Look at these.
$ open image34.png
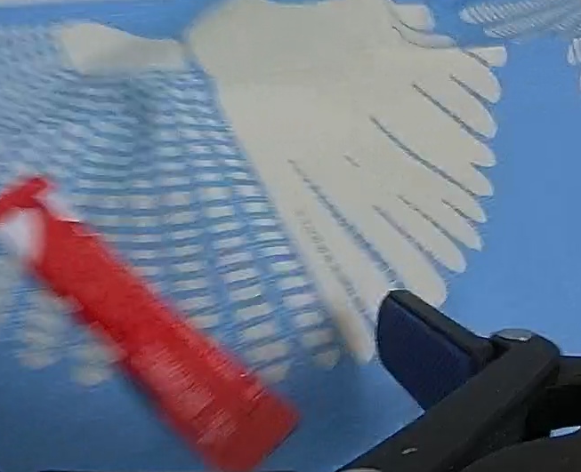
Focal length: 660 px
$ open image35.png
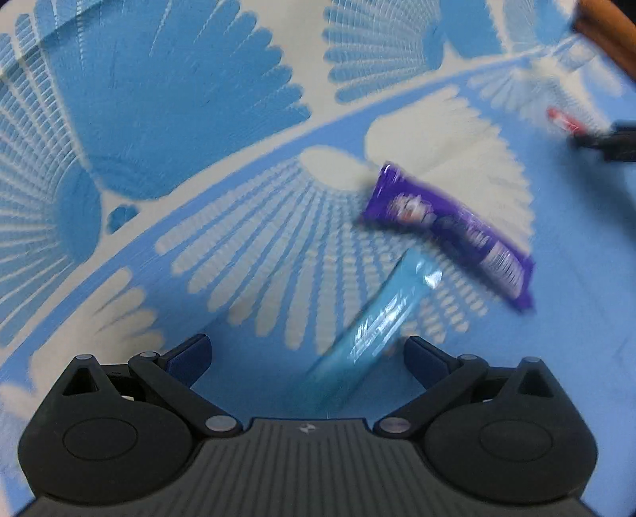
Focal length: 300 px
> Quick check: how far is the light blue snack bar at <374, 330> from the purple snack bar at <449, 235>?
6.3 centimetres
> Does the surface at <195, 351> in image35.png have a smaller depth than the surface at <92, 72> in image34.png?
yes
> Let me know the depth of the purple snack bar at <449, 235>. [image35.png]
14.2 centimetres
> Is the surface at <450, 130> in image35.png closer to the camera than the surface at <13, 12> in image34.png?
yes
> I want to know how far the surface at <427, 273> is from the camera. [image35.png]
14.4 centimetres
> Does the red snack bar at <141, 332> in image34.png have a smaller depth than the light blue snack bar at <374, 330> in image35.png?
no
